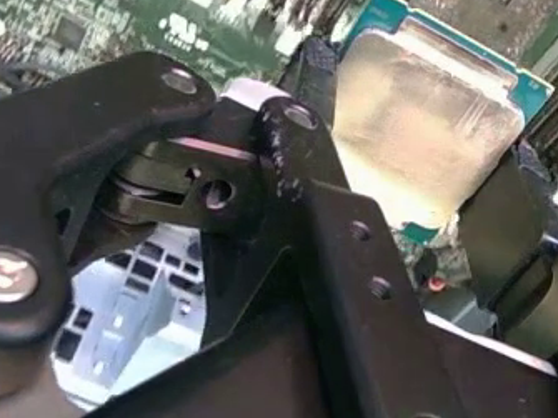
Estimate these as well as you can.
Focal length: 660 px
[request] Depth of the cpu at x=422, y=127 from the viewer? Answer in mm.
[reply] approximately 140 mm
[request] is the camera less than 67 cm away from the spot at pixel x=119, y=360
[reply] yes
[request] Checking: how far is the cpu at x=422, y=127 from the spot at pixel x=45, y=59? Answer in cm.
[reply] approximately 19.4 cm
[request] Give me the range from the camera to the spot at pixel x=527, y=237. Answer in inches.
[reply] approximately 4.9 in
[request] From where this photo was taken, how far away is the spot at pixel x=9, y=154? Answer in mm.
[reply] approximately 78 mm
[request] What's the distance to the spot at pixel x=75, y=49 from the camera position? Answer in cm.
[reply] approximately 27.6 cm
